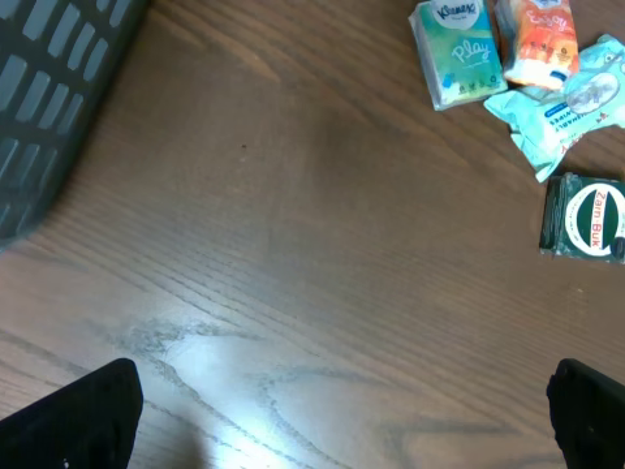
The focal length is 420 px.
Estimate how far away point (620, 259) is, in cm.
32.5
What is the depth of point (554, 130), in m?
0.30
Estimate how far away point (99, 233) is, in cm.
30.2
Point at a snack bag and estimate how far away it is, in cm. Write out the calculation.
Position in the image: (537, 26)
Edge pixels: (505, 44), (577, 44)
Apparent size = 577 - 505 = 72 px
Real size ~ 4.8 cm
Depth = focal length * real size / apparent size = 420 * 4.8 / 72 = 28.0 cm
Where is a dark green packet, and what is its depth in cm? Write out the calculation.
Position in the image: (591, 203)
Edge pixels: (583, 258), (594, 178)
Apparent size = sqrt((594 - 583)**2 + (258 - 178)**2) = 81 px
Real size ~ 6.2 cm
Depth = focal length * real size / apparent size = 420 * 6.2 / 81 = 32.1 cm
